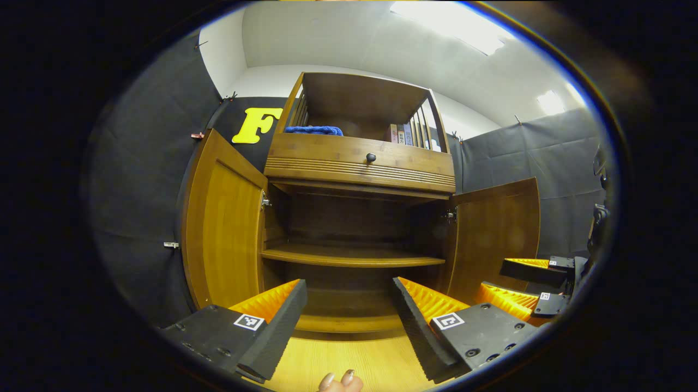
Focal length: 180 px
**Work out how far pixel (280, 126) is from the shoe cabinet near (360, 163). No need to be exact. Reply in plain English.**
The distance of pixel (280, 126) from the shoe cabinet near (360, 163) is about 30 cm.

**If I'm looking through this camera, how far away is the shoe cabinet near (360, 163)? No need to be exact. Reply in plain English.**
The camera depth at the shoe cabinet near (360, 163) is 46 cm.

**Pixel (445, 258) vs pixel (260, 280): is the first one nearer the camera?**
no

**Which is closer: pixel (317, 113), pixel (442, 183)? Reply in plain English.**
Between pixel (442, 183) and pixel (317, 113), the nearer to the camera turns out to be pixel (442, 183).

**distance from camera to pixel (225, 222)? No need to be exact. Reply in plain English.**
In this image, the depth of pixel (225, 222) is roughly 25 cm.

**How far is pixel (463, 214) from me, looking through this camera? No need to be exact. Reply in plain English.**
The estimated depth of pixel (463, 214) from the camera is 41 cm.

